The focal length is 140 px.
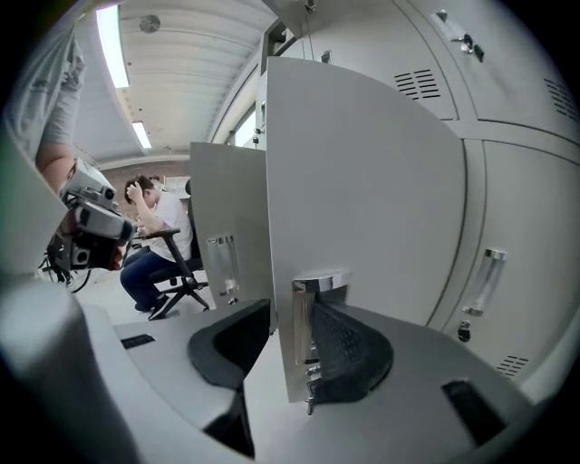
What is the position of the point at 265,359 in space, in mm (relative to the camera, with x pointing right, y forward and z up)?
(-118, 507, -596)

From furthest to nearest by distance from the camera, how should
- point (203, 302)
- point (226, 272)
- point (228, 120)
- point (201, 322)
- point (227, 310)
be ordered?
point (228, 120), point (203, 302), point (226, 272), point (227, 310), point (201, 322)

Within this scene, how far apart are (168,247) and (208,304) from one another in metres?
0.664

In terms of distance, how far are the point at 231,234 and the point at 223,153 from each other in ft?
0.423

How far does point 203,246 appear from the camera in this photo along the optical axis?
188 mm

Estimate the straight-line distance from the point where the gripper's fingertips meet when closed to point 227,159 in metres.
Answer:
0.208

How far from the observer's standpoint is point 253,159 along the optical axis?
0.215m

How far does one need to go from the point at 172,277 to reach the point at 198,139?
4.112 meters

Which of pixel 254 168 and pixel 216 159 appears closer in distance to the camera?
pixel 216 159

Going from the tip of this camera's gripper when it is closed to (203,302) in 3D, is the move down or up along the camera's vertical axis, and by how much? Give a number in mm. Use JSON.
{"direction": "down", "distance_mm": 532}

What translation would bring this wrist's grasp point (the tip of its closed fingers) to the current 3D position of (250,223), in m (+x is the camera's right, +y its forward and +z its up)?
(-0.064, 0.128, 0.071)

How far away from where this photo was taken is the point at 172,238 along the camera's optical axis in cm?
74.9

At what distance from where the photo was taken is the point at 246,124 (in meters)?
2.168

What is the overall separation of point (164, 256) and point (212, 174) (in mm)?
1026

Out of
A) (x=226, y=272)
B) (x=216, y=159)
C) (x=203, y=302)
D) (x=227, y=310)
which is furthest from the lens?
(x=203, y=302)

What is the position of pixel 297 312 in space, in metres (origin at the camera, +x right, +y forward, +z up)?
(0.005, 0.092, -0.058)

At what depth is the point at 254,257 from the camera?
0.823 ft

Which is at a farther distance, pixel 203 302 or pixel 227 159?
pixel 203 302

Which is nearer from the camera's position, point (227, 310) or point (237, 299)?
point (227, 310)

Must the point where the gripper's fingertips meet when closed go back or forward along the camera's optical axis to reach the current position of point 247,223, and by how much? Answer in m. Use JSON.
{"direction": "forward", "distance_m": 0.124}

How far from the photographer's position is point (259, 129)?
0.421 metres

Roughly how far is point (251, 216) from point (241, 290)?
0.141 m

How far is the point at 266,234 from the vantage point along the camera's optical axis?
261mm

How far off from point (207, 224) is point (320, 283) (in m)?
0.184

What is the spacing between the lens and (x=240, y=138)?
2434mm

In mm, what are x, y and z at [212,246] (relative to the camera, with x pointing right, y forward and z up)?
(-123, 197, -20)

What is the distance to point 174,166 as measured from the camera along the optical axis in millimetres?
3198
